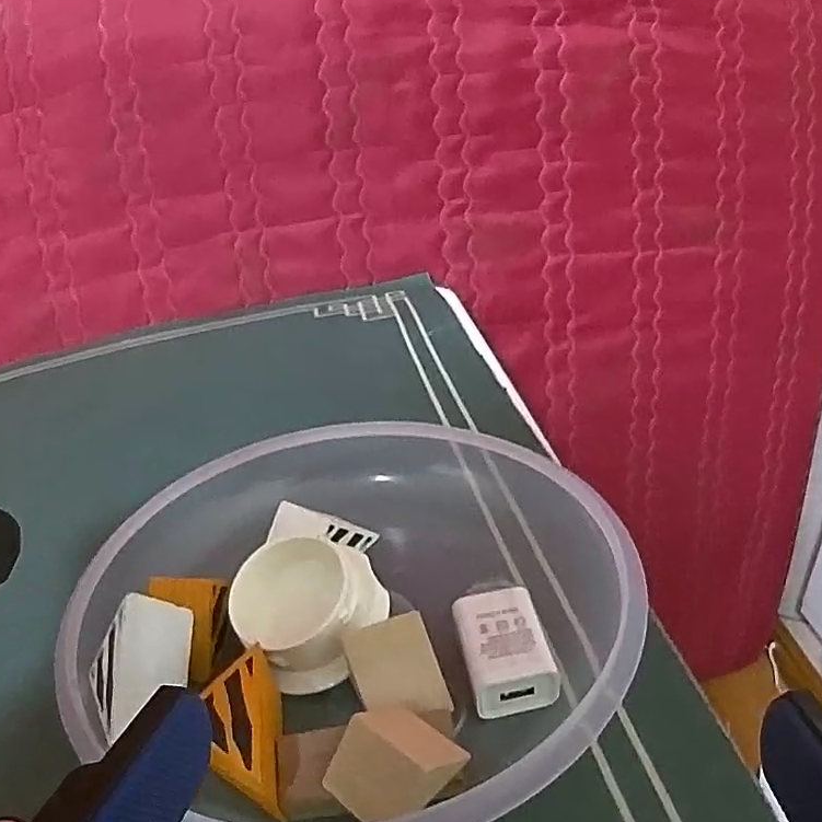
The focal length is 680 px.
Operator: Could the gripper sweep through the whole left half of the photo and hit the part of the red quilted bed cover located at (263,85)?
Robot: yes
Operator: To guard the white charger against a sideways collision with the cream round cap located at (296,594), on which side of the white charger should a bumper go, right or left?
Robot: left
Operator: If a push sent the cream round cap located at (296,594) sliding toward the white charger, which direction would it head from the camera's viewpoint, left or right?
Robot: right
